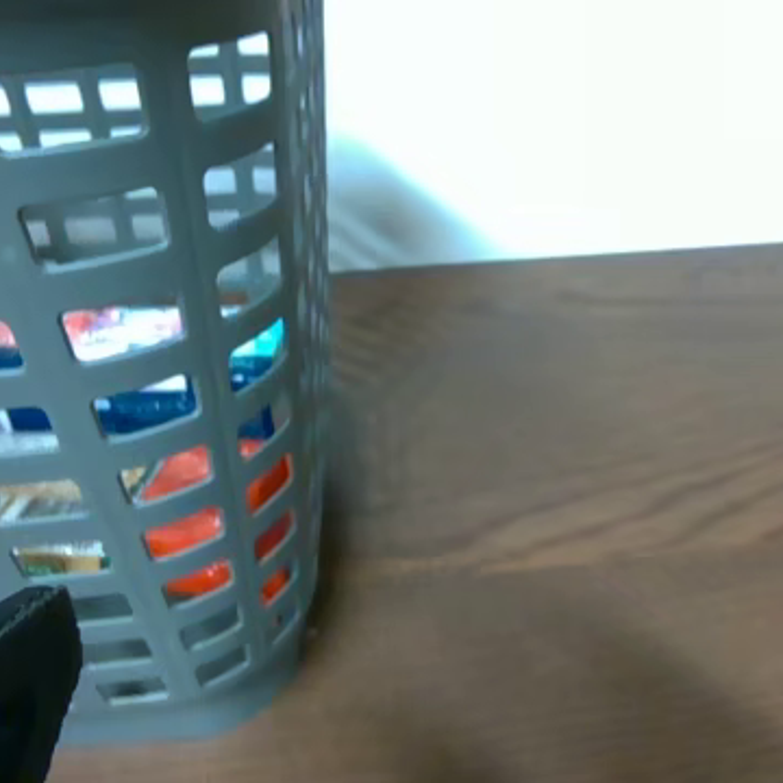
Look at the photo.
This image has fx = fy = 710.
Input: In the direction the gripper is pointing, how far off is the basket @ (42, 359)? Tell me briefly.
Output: Around 61 millimetres forward.
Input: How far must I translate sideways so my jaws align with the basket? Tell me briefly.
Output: From here, 82 millimetres to the left.
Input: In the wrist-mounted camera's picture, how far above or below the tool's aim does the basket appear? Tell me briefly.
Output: Should be 16 millimetres up.
